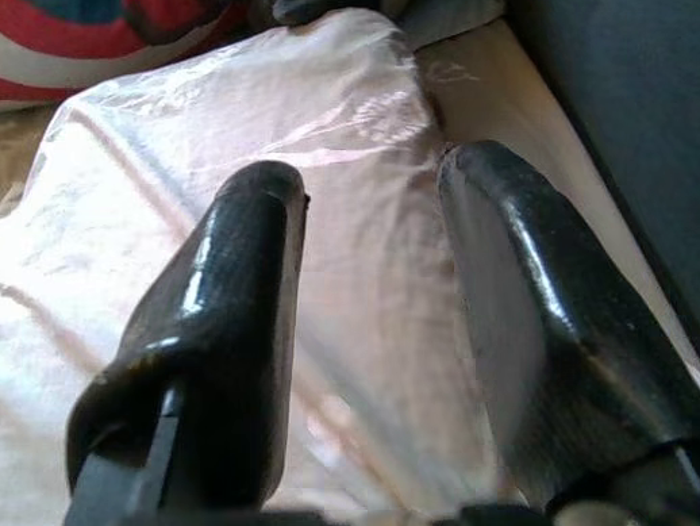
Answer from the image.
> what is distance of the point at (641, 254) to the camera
0.440 m
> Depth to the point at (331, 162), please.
0.380 m
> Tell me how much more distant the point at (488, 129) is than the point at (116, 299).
0.210 m
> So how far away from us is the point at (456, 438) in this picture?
0.244 m
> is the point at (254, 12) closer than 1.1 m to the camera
Yep
